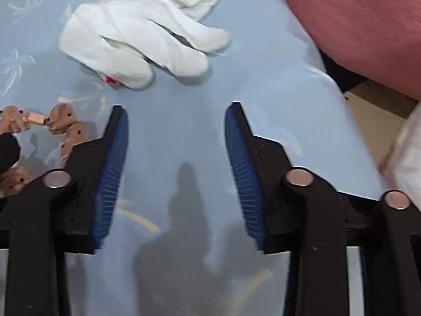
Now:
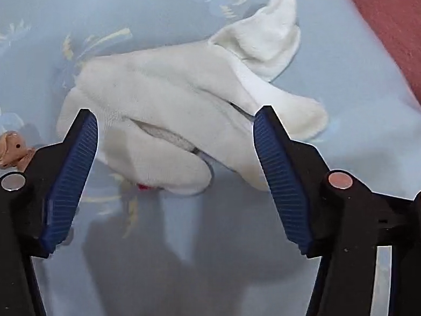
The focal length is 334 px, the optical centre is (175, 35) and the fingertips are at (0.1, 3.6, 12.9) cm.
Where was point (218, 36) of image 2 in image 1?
out of view
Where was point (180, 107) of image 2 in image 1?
[134, 30]
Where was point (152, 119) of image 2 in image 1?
[116, 37]
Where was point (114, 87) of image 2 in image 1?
[94, 18]
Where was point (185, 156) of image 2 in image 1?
[137, 61]
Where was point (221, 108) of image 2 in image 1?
[159, 30]
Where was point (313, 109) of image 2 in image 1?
[220, 34]
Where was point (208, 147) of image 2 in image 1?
[150, 53]
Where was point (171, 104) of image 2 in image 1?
[128, 28]
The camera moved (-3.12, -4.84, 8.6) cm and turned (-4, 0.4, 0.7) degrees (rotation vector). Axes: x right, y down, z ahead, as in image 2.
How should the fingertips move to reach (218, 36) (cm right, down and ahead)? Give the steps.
Same point in image 1: out of view, so can't triangulate
Estimated depth ≈ 14.8 cm
Right of the camera = (x - centre x) · depth / focal length = (218 - 175) · 14.8 / 334 = 1.9 cm
Down from the camera = (y - centre y) · depth / focal length = (36 - 35) · 14.8 / 334 = 0.0 cm
Offset = (right, down, depth) - fingertips = (1.9, 0.0, 14.8) - (0.1, 3.6, 12.9) = (1.8, -3.6, 1.9) cm
Would the fingertips close on that exact spot? no
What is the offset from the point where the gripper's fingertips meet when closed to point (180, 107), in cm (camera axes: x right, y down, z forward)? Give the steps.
Same point in image 1: (134, 30)
Lens distortion: small
With the camera's turn undone = (134, 30) rotated by (4, -0.4, -0.7) degrees = (131, 7)
Shift in y = 7 - 107 = -100 px
Pixels from centre = 7 - 35 = -28 px
Depth = (focal length · move down - pixels from centre · move ahead) / shift = (334 · (-4.84) - (-28) · 8.6) / (-100) = (-1616.56 - (-240.8)) / (-100) = -1375.76 / (-100) = 13.8 cm
Right of the camera = (x - centre x) · depth / focal length = (180 - 175) · 13.8 / 334 = 0.2 cm
Down from the camera = (y - centre y) · depth / focal length = (107 - 35) · 13.8 / 334 = 3.0 cm
Offset = (right, down, depth) - fingertips = (0.2, 3.0, 13.8) - (0.1, 3.6, 12.9) = (0.1, -0.6, 0.9) cm
Would the fingertips close on that exact spot? maybe
